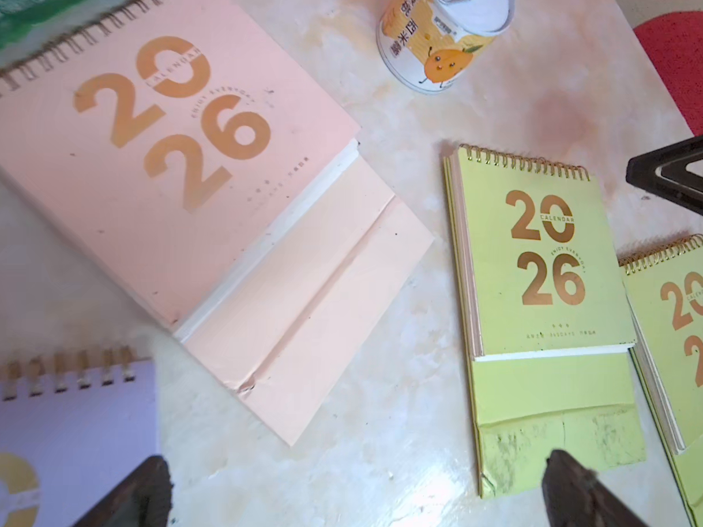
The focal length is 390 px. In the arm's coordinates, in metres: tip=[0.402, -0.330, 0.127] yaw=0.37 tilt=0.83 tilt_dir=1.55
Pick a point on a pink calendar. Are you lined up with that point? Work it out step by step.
Pink calendar: at (164, 164)
Spot straight below the gripper: (265, 419)
Gap right in the picture ≈ -0.060 m
Gap up in the picture ≈ 0.117 m
Picture right, in the arm's axes = (cos(yaw), sin(yaw)) = (cos(0.37), sin(0.37)) = (0.932, 0.362)
Picture up, in the arm's axes = (-sin(yaw), cos(yaw)) = (-0.362, 0.932)
Move = gap right × picture right + gap up × picture up = -0.060 × (0.932, 0.362) + 0.117 × (-0.362, 0.932) = (-0.098, 0.087) m
New position = tip + move = (0.402, -0.330) + (-0.098, 0.087) = (0.304, -0.243) m
Distance to move = √((-0.098)² + 0.087²) = 0.131 m
Lined up (within 0.02 m)? 0.131 ≥ 0.02, so no
